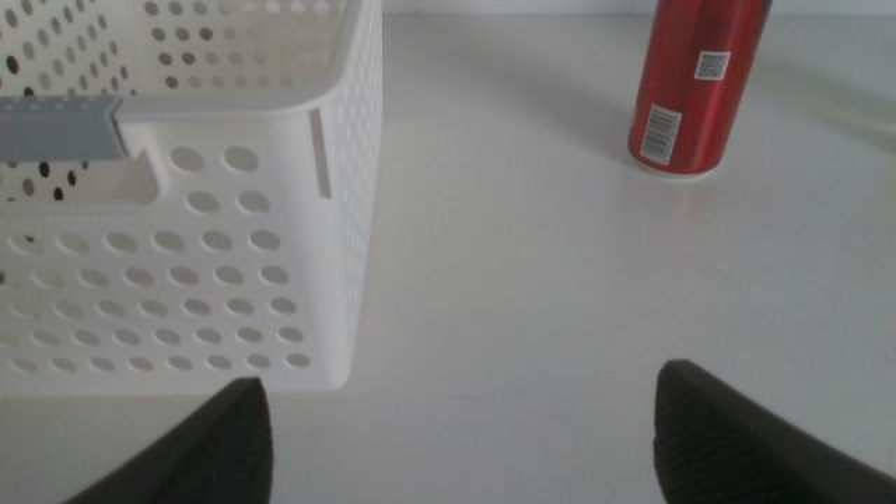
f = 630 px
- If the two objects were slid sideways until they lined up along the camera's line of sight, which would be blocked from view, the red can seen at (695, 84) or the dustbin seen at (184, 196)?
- The red can.
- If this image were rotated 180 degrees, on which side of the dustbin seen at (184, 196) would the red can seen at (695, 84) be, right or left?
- Left.
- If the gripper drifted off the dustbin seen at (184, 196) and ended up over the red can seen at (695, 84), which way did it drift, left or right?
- Right.
